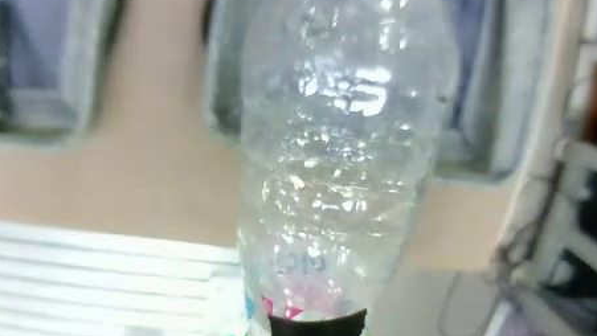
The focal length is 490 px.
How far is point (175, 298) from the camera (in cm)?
66.6
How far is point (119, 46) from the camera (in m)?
0.398
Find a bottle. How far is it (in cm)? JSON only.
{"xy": [350, 52], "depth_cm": 8.2}
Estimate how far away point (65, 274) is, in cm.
62.7
